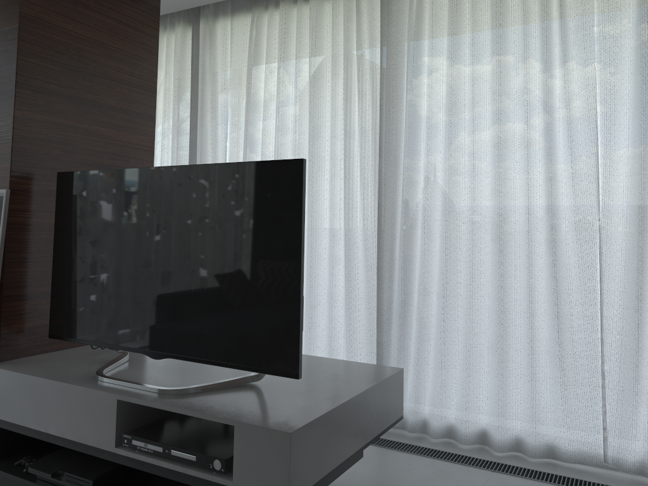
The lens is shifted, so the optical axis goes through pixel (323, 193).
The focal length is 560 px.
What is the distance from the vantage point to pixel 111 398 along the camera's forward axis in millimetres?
1862

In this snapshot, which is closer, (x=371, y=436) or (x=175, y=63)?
(x=371, y=436)

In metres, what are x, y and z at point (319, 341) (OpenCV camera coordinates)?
(-0.02, 0.87, 3.28)

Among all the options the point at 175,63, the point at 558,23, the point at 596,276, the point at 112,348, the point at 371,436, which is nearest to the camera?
the point at 371,436

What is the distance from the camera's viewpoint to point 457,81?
115 inches

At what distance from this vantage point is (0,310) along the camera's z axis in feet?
7.48

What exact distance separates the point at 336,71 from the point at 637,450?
243 cm

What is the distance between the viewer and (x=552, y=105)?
2.69 meters

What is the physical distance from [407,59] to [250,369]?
1.90 m

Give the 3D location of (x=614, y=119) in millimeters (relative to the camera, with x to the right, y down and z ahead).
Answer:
(1339, -337, 2573)

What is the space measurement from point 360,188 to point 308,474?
1843 millimetres

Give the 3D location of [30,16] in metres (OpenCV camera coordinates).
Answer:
(-1.26, -0.76, 2.41)

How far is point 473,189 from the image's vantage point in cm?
286

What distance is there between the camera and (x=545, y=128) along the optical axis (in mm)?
2680

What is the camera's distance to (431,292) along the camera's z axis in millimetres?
2963

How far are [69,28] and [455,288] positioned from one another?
2.26 m

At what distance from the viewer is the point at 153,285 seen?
6.85ft

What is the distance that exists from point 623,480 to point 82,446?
7.31 feet

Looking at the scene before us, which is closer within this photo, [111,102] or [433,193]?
[111,102]

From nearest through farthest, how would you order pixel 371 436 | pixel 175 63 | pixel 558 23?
pixel 371 436 → pixel 558 23 → pixel 175 63

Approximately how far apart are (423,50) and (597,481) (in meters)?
2.23

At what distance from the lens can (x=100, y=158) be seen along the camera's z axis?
8.90 ft

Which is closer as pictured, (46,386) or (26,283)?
(46,386)
